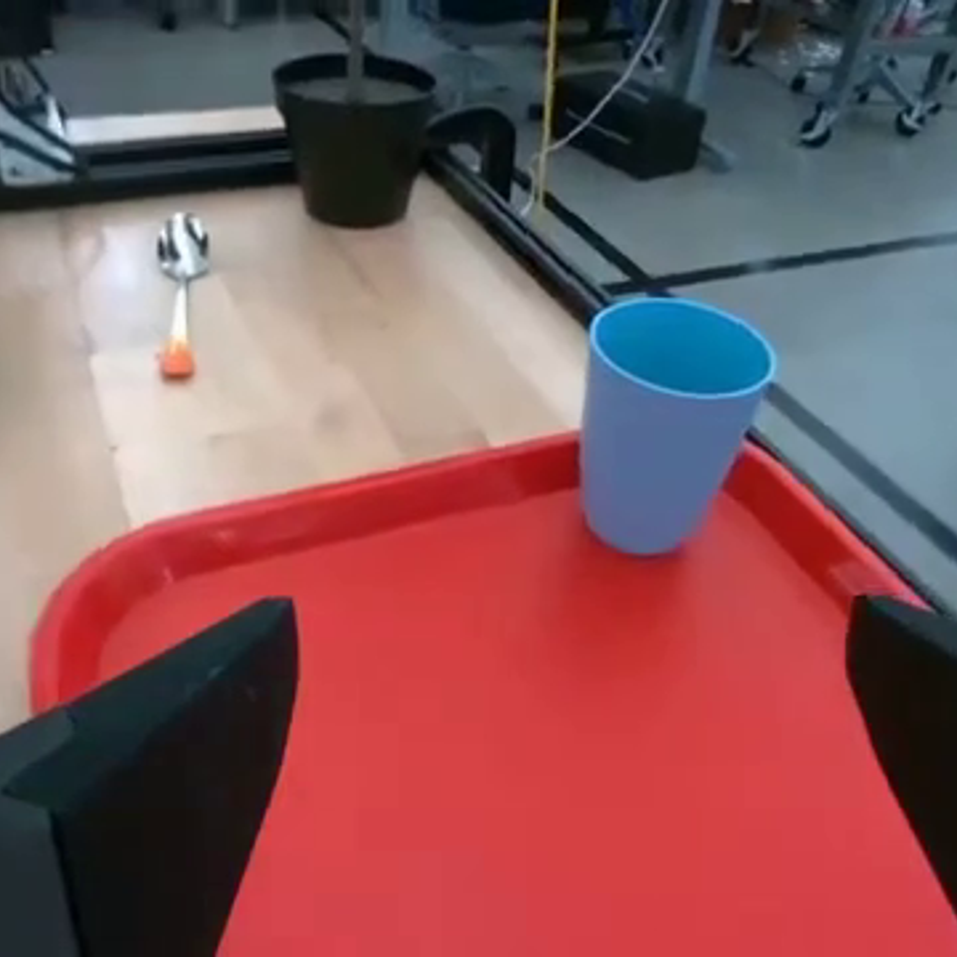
(1) how long the cup is?
1. 6.5 cm
2. 11.6 cm
Solution: 2.
(2) the cup, width
1. 3.3 cm
2. 6.7 cm
Solution: 2.
(3) The cup or the spoon: which one is farther away from the camera?
1. the cup
2. the spoon
Solution: 2.
(4) Need depth of the tray seen at (580, 782) from the camera.
1. 10.1 cm
2. 31.6 cm
3. 17.8 cm
Solution: 2.
